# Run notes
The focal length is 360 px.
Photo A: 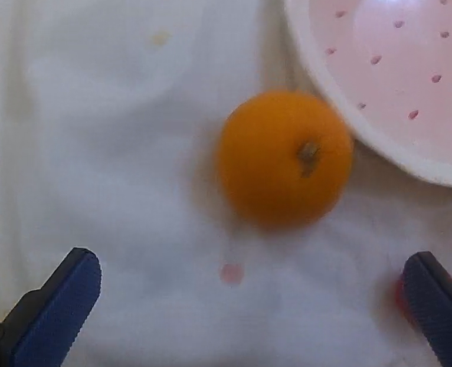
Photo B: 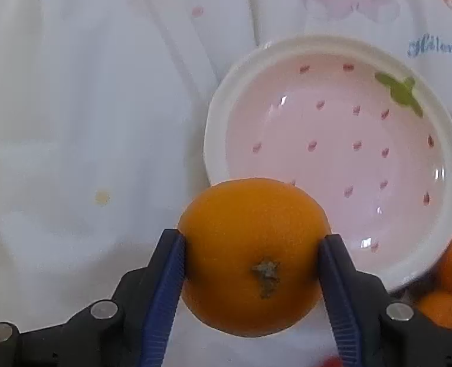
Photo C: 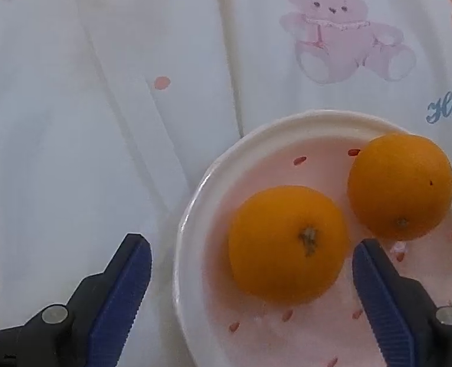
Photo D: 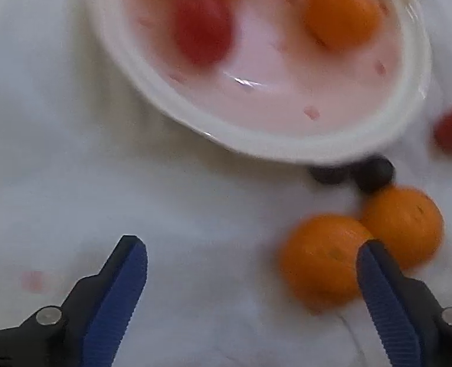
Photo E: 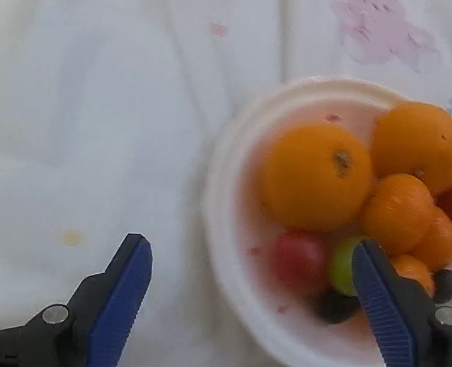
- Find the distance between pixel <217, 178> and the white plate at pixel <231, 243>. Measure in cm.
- ~3.5 cm
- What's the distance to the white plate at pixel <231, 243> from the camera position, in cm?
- ~18.3 cm
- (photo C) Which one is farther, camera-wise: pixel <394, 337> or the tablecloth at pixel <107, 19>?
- the tablecloth at pixel <107, 19>
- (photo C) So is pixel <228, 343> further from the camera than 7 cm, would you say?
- yes
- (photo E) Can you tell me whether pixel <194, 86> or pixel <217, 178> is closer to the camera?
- pixel <217, 178>
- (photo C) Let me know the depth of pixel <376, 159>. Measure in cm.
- ~18.2 cm
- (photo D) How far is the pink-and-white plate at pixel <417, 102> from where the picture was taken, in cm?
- ~17.6 cm
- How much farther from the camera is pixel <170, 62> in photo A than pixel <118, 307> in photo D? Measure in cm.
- 7.9 cm
